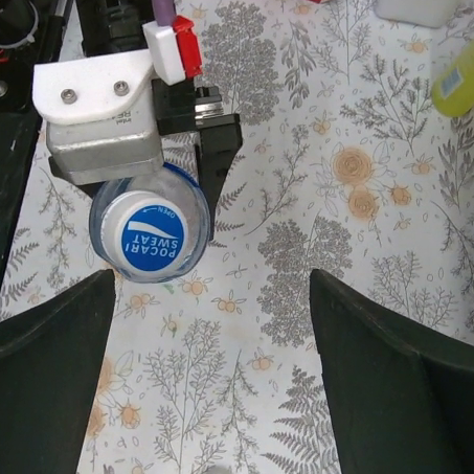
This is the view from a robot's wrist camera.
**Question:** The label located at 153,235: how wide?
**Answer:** 24 mm

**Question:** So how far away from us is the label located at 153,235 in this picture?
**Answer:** 149 mm

